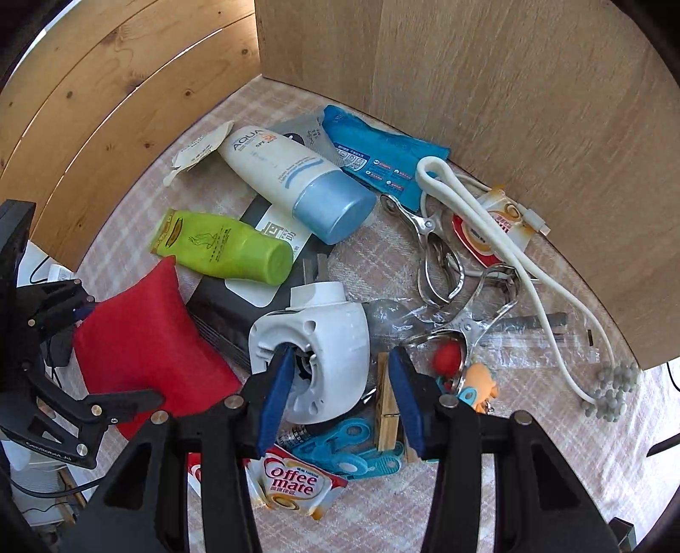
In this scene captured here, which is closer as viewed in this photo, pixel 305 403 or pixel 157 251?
pixel 305 403

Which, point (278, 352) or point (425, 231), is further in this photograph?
point (425, 231)

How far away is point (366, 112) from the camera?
0.195 meters

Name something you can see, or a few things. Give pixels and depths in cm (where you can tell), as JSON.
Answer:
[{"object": "white cable", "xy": [497, 236]}, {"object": "blue pack", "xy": [374, 149], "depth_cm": 18.1}, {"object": "blue cap", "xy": [335, 206], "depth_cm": 13.1}, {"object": "keyring", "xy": [463, 370]}]

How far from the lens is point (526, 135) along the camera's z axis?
4.49 inches

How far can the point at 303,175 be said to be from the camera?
138 mm

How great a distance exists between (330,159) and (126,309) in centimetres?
17.4

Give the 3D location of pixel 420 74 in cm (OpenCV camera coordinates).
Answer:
(5.5, -14.6, 13.4)

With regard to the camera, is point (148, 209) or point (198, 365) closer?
point (198, 365)

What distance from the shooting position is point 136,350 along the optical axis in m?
0.123

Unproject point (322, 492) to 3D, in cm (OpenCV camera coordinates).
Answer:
(-1.0, 11.6, 11.1)

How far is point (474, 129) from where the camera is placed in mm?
140

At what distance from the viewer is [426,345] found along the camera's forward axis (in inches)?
5.40

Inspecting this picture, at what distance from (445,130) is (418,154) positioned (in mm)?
28

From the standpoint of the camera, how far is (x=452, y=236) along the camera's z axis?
0.497 feet

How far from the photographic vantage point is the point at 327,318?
112mm

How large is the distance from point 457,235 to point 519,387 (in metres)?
0.110

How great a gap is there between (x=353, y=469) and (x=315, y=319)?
0.082 metres
